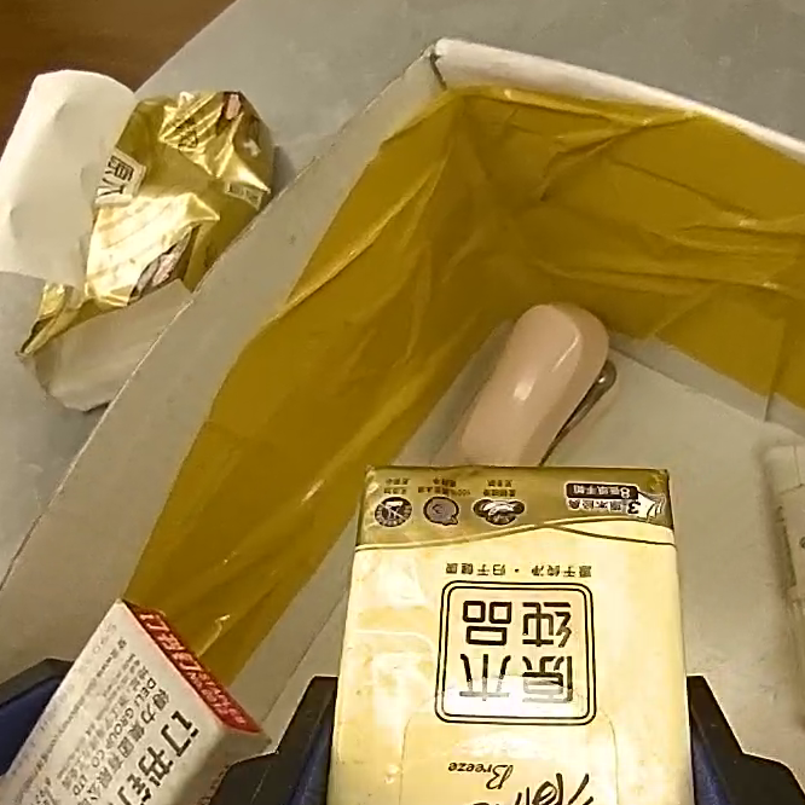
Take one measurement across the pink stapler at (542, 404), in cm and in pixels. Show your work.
Real span ≈ 2.8 cm
Endpoints: (489, 373), (573, 422)
Apparent span = sqrt((573 - 489)^2 + (422 - 373)^2) = 97 px
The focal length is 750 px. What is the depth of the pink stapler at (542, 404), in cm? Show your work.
Depth = focal length * real span / apparent span = 750 * 2.8 / 97 = 21.6 cm
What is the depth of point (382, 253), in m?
0.176
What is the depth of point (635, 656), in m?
0.106
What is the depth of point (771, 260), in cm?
15.3
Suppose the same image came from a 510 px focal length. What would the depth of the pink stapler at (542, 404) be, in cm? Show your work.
Depth = focal length * real span / apparent span = 510 * 2.8 / 97 = 14.7 cm
